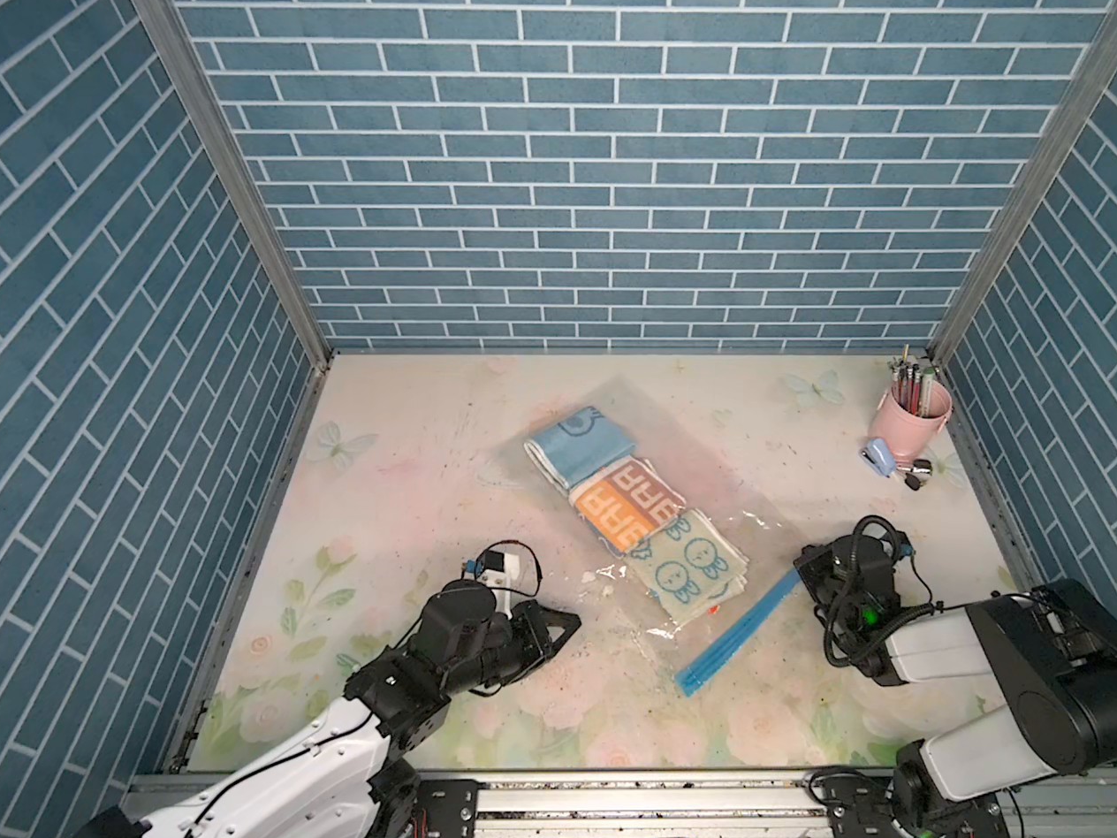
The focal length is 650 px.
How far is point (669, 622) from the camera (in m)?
0.879
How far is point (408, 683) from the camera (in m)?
0.626
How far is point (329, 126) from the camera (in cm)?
93.7
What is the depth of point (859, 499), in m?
1.035
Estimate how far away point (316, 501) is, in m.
1.038
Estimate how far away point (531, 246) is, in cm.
109.3
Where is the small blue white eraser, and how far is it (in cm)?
(877, 453), 105.1 cm
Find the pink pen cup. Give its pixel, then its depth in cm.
(909, 417), 101.1 cm
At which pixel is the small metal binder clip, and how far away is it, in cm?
(920, 466), 106.1 cm
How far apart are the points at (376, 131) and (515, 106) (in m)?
0.207
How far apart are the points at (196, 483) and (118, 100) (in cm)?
48.3
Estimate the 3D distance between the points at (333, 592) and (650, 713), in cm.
47.3
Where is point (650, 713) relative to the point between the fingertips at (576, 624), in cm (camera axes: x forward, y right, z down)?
2.0, 9.4, 12.0
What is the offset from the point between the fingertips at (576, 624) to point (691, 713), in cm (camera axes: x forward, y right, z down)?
1.9, 14.5, 12.0
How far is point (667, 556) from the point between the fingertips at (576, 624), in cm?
19.2
